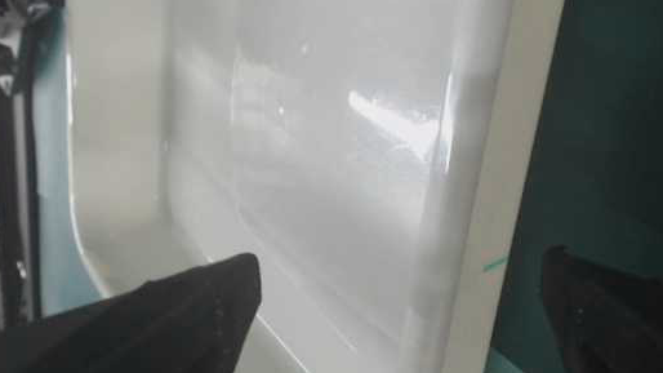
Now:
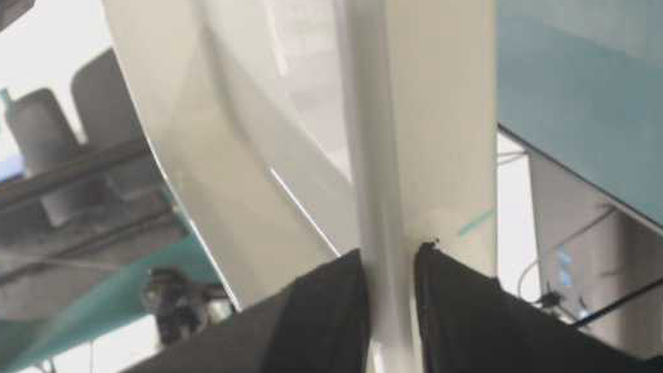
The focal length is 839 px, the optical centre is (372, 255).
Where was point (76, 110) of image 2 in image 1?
out of view
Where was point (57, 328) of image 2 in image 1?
out of view
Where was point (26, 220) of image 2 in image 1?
out of view
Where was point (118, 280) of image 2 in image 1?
out of view
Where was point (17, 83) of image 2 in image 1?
out of view
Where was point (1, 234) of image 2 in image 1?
out of view
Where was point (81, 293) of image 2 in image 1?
out of view
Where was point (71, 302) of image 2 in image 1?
out of view
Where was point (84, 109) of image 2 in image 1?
out of view
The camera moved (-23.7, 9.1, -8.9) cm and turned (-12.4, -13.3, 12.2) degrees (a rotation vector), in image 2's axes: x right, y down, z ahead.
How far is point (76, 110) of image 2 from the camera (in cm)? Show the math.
Same point in image 1: out of view, so can't triangulate
Depth by eye ≈ 212.5 cm
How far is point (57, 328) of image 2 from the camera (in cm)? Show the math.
Same point in image 1: out of view, so can't triangulate
Depth by eye ≈ 268.6 cm
